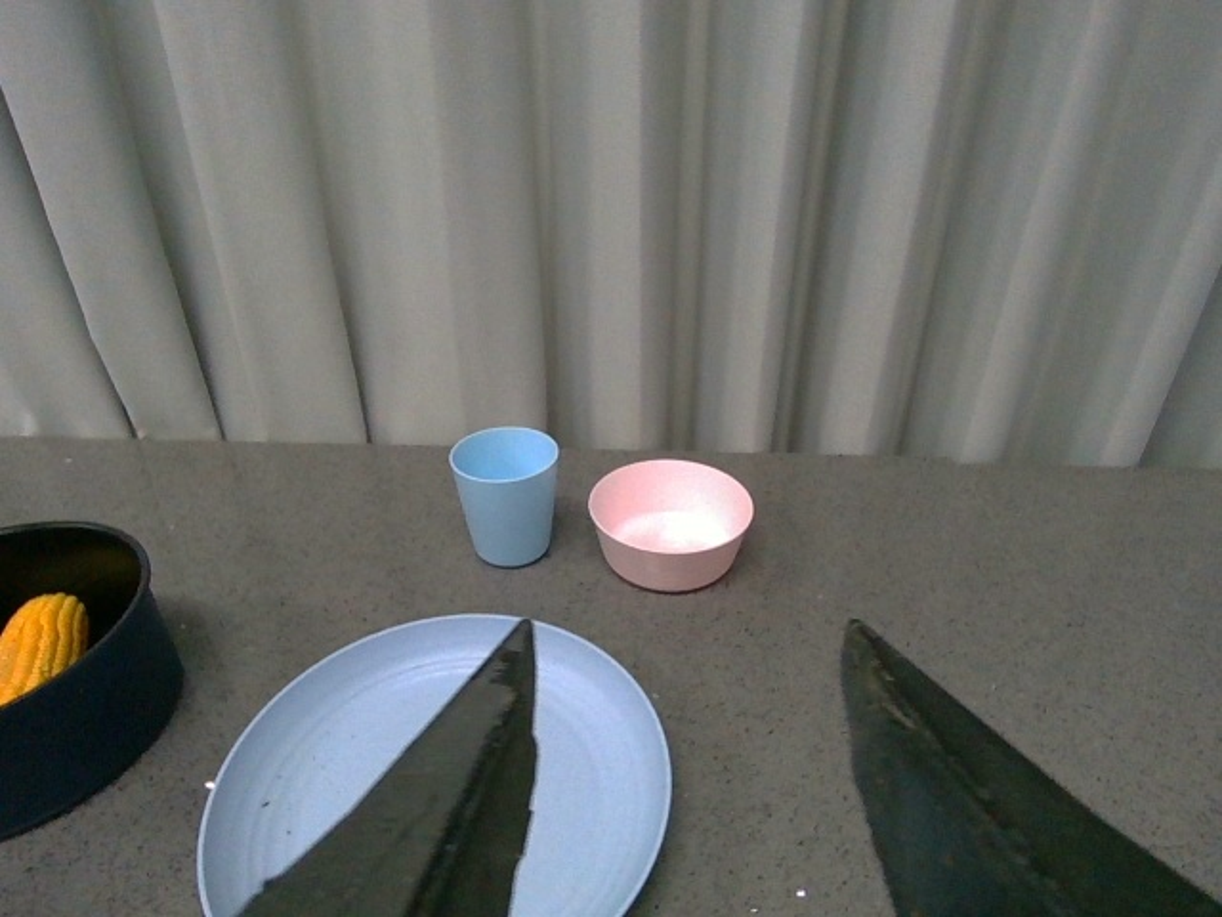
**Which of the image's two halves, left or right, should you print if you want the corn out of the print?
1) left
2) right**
2)

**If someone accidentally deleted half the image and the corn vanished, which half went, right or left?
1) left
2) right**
1)

